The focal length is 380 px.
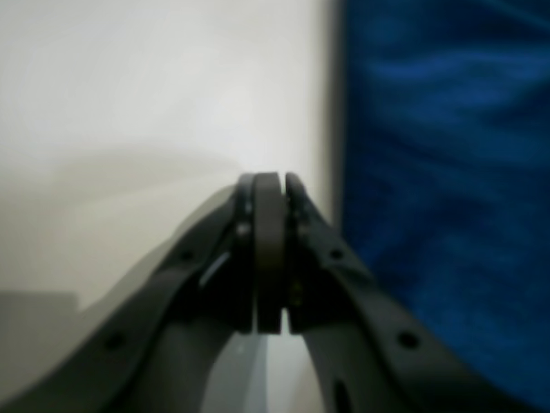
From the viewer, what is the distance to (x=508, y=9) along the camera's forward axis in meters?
0.151

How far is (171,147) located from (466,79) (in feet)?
0.381

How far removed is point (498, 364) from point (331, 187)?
92 mm

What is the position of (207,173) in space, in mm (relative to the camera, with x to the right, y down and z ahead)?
(-22, -11, 124)

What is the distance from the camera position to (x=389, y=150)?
139mm

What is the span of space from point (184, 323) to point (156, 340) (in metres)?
0.011

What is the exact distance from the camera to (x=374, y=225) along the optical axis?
134mm

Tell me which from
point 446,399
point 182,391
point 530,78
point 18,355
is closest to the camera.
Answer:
point 446,399

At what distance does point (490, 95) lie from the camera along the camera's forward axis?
15.1 centimetres

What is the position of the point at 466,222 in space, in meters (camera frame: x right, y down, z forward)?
(0.072, 0.006, 0.143)

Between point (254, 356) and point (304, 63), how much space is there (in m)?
0.100

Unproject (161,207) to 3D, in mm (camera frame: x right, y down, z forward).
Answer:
(-37, 0, 120)

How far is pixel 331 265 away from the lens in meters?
0.080

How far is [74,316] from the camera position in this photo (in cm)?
11.4

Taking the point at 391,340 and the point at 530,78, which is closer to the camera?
the point at 391,340

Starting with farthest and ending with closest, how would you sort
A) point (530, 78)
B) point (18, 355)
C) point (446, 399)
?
point (530, 78) → point (18, 355) → point (446, 399)

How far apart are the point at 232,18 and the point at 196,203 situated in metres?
0.064

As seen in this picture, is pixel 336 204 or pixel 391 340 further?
pixel 336 204

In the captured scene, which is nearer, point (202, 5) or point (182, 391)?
point (182, 391)

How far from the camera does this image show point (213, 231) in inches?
3.60

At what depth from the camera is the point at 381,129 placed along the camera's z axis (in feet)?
0.457

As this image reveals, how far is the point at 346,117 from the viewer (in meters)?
0.136

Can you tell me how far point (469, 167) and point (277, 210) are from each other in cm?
8.6
